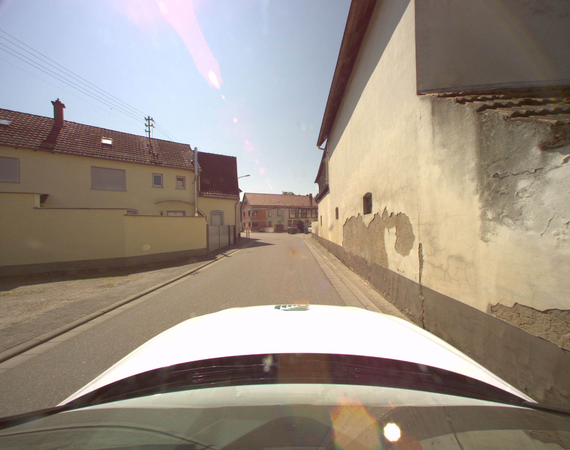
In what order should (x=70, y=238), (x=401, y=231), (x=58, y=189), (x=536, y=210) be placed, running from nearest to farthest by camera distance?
(x=536, y=210), (x=401, y=231), (x=70, y=238), (x=58, y=189)

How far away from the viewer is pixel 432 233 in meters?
2.61

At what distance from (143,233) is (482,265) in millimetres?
10781

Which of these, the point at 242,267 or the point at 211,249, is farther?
the point at 211,249

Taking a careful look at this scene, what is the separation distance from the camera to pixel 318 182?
24.9m

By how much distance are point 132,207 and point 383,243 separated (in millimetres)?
15886

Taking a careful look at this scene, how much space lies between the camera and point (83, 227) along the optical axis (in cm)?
810

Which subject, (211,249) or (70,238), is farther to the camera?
(211,249)

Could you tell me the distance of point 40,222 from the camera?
7605 mm

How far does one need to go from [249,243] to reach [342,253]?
12.0 m

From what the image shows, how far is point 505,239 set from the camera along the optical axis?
174 cm

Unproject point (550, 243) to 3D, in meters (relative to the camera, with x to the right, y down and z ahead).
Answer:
(1.77, 0.13, 1.44)

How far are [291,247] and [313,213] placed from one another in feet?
131

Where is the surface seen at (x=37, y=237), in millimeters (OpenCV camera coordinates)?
(-8932, 498, 7578)

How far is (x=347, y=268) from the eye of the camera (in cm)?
689

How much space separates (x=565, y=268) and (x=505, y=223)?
0.46 m

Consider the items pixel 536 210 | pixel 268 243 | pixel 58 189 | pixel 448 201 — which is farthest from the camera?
pixel 268 243

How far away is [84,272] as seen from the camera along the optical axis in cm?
767

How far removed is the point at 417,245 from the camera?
9.55 feet

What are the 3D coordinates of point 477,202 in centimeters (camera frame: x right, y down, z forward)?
(174, -19, 197)

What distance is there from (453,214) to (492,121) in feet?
2.91

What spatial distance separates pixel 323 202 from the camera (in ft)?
42.3

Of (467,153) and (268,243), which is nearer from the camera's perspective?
(467,153)
